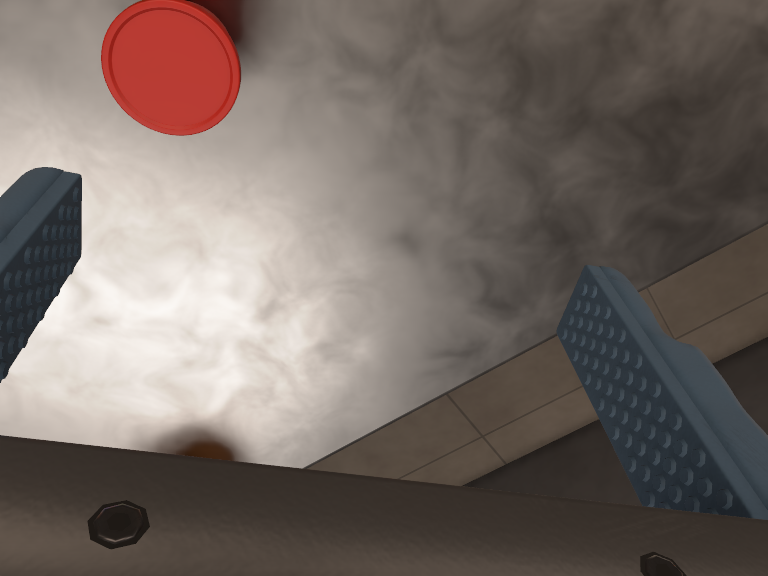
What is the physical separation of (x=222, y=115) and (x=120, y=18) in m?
0.089

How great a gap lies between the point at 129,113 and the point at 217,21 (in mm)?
93

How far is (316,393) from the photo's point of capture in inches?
28.26

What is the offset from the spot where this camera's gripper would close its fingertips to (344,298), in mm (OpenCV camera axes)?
(-29, 17, 501)

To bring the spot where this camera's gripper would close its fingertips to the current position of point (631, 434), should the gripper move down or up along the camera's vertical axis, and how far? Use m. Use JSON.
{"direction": "down", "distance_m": 0.034}

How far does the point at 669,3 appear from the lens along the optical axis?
523 millimetres

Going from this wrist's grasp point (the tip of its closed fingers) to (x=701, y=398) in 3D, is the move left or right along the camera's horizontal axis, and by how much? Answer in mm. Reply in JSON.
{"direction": "right", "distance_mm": 65}

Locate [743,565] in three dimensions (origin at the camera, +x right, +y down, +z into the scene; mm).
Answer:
(36, 28, 68)

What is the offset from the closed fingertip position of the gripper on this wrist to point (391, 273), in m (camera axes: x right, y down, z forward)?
(0.017, -0.007, 0.489)

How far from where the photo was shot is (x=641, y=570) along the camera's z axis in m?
0.065

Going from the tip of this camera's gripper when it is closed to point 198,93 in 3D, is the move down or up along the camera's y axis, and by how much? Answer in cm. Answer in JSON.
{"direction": "up", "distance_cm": 13.3}

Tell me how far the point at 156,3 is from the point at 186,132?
89 mm

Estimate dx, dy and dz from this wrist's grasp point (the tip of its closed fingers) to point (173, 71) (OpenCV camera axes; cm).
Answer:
(-13.8, -14.5, 32.1)

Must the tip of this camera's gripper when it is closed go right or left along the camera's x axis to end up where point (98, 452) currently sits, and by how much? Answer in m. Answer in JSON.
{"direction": "left", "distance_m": 0.017}

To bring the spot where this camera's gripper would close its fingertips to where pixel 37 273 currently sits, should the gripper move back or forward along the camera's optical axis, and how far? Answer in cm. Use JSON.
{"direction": "back", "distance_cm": 3.4}

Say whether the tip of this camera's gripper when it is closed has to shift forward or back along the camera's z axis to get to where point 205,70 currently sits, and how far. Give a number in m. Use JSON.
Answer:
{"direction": "forward", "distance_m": 0.322}

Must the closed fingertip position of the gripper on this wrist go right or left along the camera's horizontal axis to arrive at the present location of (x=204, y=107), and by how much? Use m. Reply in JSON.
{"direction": "left", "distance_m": 0.120}

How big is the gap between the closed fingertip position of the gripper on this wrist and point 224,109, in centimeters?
37.3

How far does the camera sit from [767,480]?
101 mm

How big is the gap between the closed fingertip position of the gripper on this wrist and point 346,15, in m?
0.411
